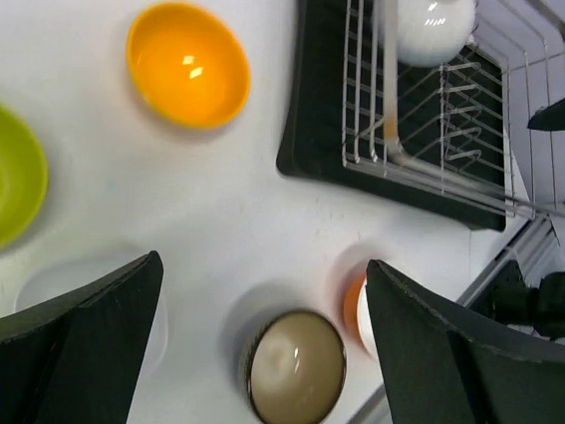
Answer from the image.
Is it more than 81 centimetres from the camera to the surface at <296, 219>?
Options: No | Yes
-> No
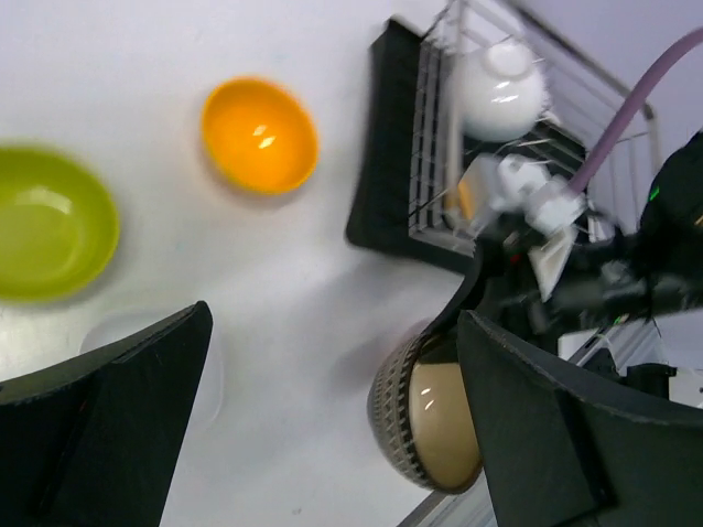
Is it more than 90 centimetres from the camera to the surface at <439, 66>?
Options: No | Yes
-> No
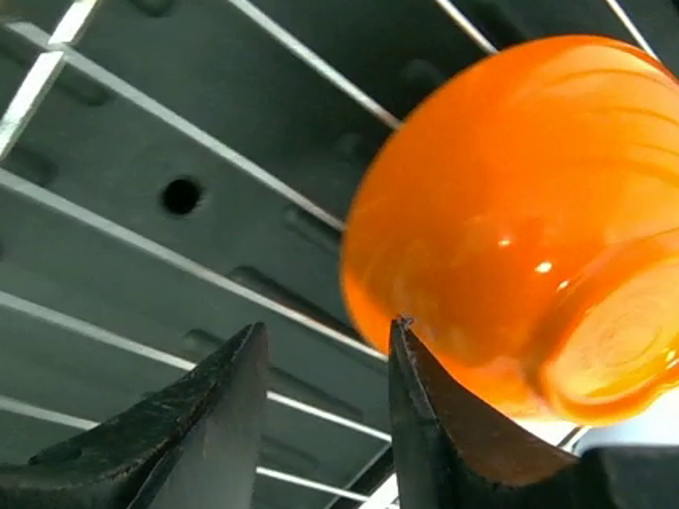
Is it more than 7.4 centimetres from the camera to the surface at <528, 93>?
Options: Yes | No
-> Yes
